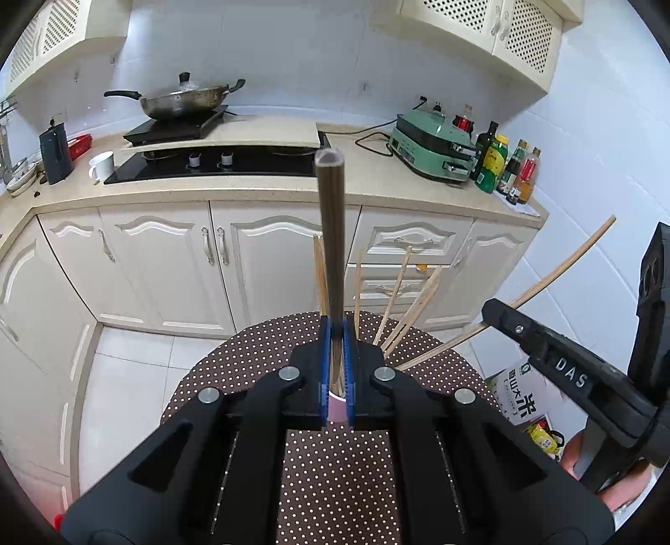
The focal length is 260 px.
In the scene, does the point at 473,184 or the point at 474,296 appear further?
the point at 474,296

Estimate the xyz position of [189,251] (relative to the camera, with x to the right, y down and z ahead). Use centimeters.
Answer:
(-44.6, -2.3, 69.4)

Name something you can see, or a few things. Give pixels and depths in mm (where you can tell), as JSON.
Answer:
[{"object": "dotted table", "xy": [251, 356], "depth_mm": 374}, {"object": "dark chopstick", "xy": [331, 235]}, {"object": "pink cup", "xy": [336, 409]}]

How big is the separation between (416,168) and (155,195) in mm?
797

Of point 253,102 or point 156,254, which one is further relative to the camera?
point 253,102

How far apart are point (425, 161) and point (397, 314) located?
2.122 feet

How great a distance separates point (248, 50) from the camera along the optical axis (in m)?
0.74

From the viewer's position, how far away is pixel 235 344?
0.38 m

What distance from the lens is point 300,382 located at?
0.247ft

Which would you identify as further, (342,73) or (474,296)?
(474,296)

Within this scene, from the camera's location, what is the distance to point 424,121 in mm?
764

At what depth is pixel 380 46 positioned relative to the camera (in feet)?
2.61

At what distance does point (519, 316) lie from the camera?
13.4cm

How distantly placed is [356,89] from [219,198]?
76.7cm

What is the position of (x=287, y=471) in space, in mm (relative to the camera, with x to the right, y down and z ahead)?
(-65, 281, 252)

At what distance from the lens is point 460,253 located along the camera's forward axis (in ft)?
2.87

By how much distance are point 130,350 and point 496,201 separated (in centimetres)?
174.0

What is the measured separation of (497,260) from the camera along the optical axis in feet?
3.10
